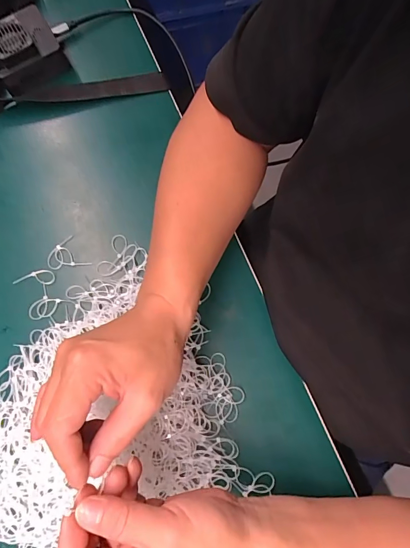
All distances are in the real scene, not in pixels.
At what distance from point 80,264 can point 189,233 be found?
13.8 centimetres

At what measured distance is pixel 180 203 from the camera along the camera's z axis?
316 mm

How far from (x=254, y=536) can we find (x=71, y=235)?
0.306 m

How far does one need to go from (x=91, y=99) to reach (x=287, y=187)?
254mm

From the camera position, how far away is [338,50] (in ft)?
0.701

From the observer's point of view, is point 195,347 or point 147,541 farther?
point 195,347

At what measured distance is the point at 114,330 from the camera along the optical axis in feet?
0.864

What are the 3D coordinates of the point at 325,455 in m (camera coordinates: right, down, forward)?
(0.108, 0.163, 0.339)

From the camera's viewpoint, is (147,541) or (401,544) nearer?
(147,541)

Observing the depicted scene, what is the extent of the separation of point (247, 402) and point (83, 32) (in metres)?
0.442

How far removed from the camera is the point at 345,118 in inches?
8.37

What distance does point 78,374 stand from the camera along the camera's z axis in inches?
9.13

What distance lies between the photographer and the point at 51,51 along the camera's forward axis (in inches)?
15.52

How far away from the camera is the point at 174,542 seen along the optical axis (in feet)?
0.736

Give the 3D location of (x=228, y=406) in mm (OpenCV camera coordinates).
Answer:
(22, 123, 352)

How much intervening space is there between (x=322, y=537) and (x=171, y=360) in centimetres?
16.1

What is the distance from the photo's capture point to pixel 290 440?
345mm

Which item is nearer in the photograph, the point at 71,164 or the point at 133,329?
the point at 133,329

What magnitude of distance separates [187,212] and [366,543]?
0.906 ft

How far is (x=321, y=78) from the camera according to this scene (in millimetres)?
236

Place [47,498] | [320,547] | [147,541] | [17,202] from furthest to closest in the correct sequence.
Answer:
[17,202] > [47,498] > [320,547] > [147,541]

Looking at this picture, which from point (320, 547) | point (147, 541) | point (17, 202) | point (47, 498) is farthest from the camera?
point (17, 202)

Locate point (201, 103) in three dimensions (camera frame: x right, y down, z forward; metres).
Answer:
(-0.003, -0.153, 0.341)
